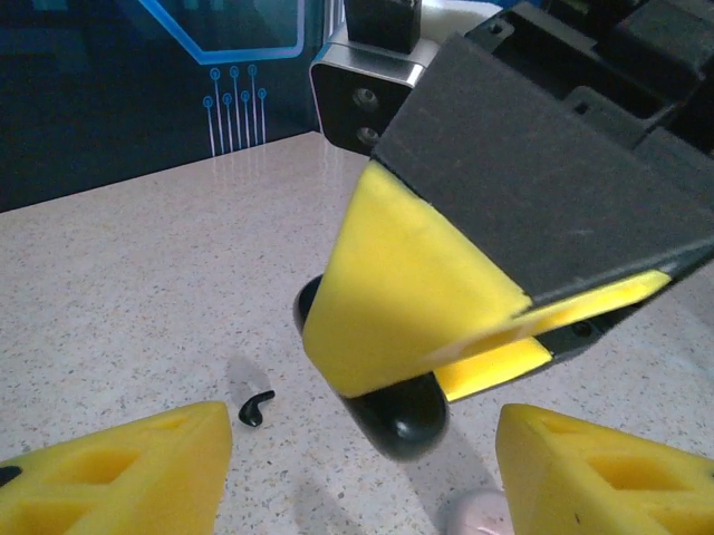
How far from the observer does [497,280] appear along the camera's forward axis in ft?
0.20

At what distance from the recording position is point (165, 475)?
0.06 meters

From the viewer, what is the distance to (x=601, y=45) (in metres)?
0.08

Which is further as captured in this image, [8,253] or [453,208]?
[8,253]

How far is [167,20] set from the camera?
0.58 m

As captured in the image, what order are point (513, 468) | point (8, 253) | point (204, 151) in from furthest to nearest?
point (204, 151), point (8, 253), point (513, 468)

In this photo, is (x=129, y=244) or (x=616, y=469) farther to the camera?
(x=129, y=244)

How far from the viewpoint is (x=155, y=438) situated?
7.3cm

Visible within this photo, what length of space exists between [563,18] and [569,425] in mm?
84

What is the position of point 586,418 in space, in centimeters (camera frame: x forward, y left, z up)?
(31.3, -16.7, -11.0)

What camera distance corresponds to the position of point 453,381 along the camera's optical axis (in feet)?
0.42

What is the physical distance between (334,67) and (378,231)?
0.297 feet

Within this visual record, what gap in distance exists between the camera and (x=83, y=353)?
32.8cm

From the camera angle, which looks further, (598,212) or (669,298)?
(669,298)

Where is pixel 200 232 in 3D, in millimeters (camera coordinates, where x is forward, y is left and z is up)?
(497, 180, 40)

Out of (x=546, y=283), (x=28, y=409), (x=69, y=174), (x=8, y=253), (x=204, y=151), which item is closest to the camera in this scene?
(x=546, y=283)

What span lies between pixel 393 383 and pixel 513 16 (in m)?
0.08

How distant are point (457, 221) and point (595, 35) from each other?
0.06 metres

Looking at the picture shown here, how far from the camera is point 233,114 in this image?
71.3cm

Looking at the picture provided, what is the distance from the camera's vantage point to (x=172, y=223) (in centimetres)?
51.0

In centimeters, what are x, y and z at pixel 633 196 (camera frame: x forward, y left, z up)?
(6.5, -4.1, 1.1)

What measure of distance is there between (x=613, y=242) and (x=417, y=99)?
0.129ft

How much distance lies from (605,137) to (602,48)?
0.03 m
